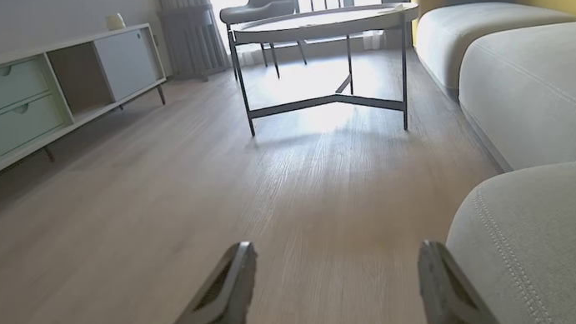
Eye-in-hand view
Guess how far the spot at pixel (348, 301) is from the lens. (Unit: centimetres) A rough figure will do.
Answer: Approx. 84 cm.
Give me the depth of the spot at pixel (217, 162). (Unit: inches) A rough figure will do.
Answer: Approx. 70 in.
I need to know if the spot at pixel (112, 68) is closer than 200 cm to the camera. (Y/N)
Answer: N.
